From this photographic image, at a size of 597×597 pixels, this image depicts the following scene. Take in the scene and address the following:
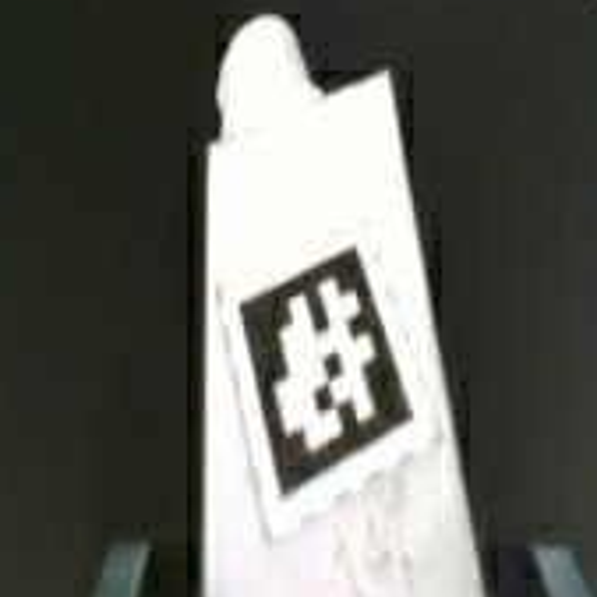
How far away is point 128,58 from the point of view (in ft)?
0.53

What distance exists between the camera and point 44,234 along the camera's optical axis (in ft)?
0.45

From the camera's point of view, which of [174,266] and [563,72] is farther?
[563,72]

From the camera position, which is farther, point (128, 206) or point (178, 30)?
point (178, 30)

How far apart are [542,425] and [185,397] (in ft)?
0.25

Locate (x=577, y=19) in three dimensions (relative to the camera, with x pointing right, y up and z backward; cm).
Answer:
(8.5, 4.8, -16.9)

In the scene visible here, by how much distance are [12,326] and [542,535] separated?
116mm

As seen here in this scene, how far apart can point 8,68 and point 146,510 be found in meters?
0.09

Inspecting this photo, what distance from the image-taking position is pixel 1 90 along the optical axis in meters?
0.16

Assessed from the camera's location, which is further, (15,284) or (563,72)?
(563,72)

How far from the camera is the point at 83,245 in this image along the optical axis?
13.6cm

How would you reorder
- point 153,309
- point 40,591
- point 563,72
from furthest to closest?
point 563,72
point 153,309
point 40,591

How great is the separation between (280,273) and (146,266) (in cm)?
5.8

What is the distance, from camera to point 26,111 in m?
0.15

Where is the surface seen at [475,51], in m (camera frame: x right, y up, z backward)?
(0.052, 0.041, -0.164)

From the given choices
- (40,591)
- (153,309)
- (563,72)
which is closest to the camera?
(40,591)

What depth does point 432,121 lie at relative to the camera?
153 mm

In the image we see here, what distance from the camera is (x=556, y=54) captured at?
16.3 centimetres

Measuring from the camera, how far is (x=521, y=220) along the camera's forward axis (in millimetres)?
140

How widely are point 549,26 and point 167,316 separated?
0.403 feet

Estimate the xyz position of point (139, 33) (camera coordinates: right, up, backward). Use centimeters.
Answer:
(-4.7, 4.4, -16.6)

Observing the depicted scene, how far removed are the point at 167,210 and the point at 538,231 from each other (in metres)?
0.09

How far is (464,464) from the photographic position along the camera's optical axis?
116 millimetres
